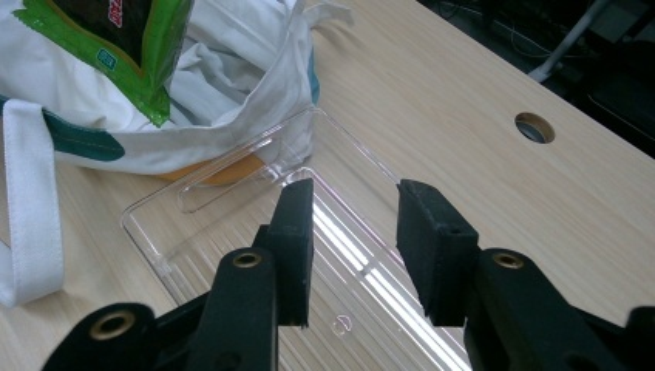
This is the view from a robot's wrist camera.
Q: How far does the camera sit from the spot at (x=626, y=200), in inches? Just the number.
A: 14
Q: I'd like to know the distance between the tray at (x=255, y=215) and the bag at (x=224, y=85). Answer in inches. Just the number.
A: 6
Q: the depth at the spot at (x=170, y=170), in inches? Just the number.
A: 9
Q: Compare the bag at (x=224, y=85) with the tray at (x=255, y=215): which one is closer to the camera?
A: tray
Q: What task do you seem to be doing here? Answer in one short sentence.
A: I seem to be moving items between the cloth bag and the clear tray, though which way isn't clear.
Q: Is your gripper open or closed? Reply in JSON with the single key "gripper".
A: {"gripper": "open"}
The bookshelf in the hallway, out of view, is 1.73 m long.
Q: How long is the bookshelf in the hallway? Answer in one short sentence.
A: The bookshelf in the hallway is 1.73 m long.
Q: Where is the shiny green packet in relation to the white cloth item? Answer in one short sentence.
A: The green packet is at the opening of the white cloth bag, partly in it.
